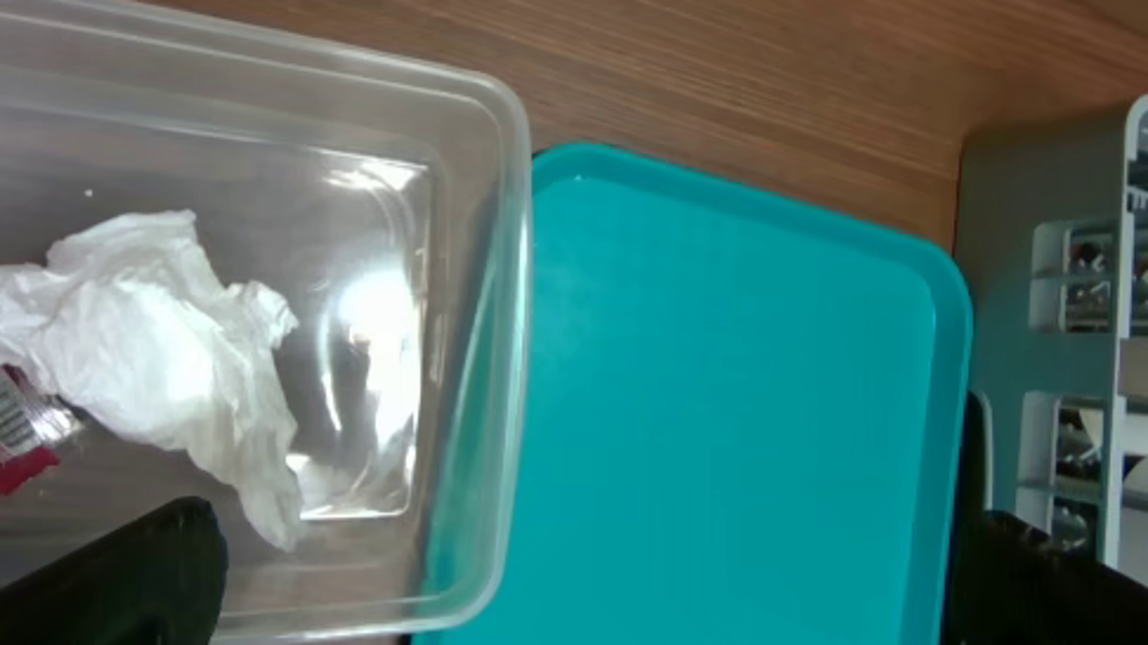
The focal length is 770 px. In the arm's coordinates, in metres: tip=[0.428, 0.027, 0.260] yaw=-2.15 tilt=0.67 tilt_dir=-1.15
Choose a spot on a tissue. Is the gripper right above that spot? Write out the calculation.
Tissue: pixel (121, 324)
Spot straight below the gripper: (352, 395)
Offset right in the picture ≈ -0.082 m
Offset up in the picture ≈ 0.029 m
Picture right, in the arm's axes = (cos(yaw), sin(yaw)) = (cos(-2.15), sin(-2.15)) = (-0.547, -0.837)
Picture up, in the arm's axes = (-sin(yaw), cos(yaw)) = (0.837, -0.547)
Move = offset right · picture right + offset up · picture up = -0.082 · (-0.547, -0.837) + 0.029 · (0.837, -0.547) = (0.069, 0.053) m
New position = tip + move = (0.428, 0.027) + (0.069, 0.053) = (0.497, 0.080) m
Distance to move = √(0.069² + 0.053²) = 0.087 m
Lined up (within 0.02 m)? 0.087 ≥ 0.02, so no
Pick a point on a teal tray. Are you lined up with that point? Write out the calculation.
Teal tray: pixel (749, 353)
Spot straight below the gripper: (352, 395)
Offset right in the picture ≈ 0.207 m
Offset up in the picture ≈ 0.020 m
Picture right, in the arm's axes = (cos(yaw), sin(yaw)) = (cos(-2.15), sin(-2.15)) = (-0.547, -0.837)
Picture up, in the arm's axes = (-sin(yaw), cos(yaw)) = (0.837, -0.547)
Move = offset right · picture right + offset up · picture up = 0.207 · (-0.547, -0.837) + 0.020 · (0.837, -0.547) = (-0.096, -0.184) m
New position = tip + move = (0.428, 0.027) + (-0.096, -0.184) = (0.332, -0.157) m
Distance to move = √((-0.096)² + (-0.184)²) = 0.208 m
Lined up (within 0.02 m)? 0.208 ≥ 0.02, so no
